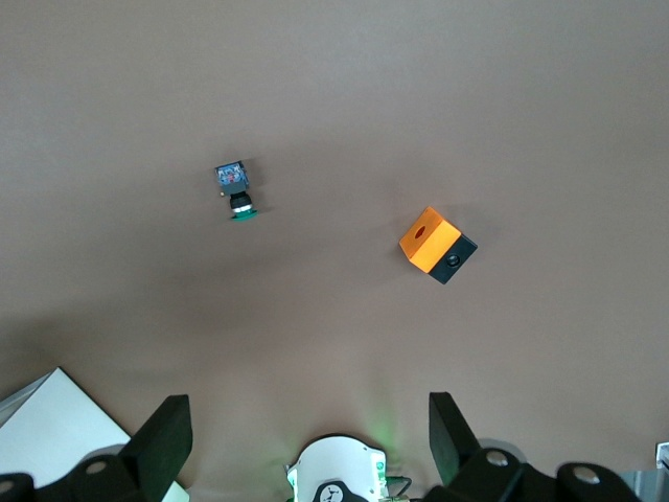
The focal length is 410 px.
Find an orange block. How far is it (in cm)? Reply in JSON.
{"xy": [431, 235], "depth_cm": 53.7}
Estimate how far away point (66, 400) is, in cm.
63.7
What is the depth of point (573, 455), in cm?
80.9
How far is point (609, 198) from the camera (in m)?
0.609
